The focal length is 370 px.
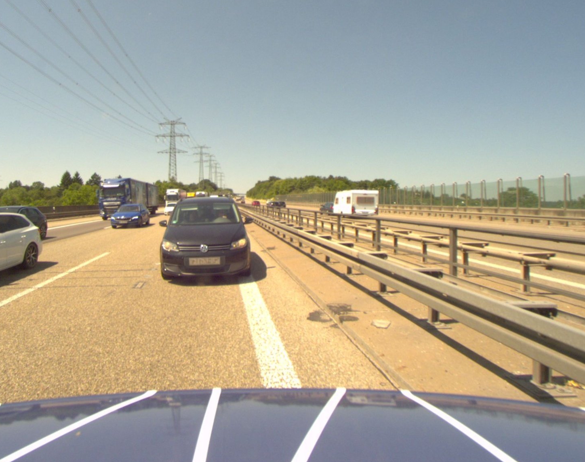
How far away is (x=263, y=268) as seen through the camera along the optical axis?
8893 millimetres

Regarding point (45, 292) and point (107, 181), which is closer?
point (45, 292)

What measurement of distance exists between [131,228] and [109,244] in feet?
27.1

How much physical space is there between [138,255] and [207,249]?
5.48 meters

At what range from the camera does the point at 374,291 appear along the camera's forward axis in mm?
4979

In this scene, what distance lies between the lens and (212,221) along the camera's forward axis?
30.6ft

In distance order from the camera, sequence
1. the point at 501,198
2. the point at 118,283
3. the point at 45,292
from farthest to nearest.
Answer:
the point at 501,198
the point at 118,283
the point at 45,292

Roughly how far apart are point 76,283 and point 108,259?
3.08 metres

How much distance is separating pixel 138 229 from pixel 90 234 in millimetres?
3346

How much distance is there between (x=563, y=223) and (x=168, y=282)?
3095 cm

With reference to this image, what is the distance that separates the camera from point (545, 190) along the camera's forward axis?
31402 mm

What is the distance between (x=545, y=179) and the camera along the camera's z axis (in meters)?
31.3

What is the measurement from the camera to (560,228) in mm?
27975

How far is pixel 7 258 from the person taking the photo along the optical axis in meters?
6.79

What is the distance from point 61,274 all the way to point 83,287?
1.87m

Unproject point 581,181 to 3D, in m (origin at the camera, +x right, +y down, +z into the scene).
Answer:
(18.49, -3.50, 28.97)

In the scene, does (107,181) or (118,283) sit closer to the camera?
(118,283)

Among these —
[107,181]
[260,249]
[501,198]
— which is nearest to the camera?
[260,249]

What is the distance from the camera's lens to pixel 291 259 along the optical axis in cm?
965

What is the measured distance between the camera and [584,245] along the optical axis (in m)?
17.5

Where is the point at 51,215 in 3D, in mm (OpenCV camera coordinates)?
(-22297, -1332, 29952)

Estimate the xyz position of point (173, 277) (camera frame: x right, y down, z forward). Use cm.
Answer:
(-218, 83, 631)

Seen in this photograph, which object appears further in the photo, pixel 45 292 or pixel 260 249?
pixel 260 249
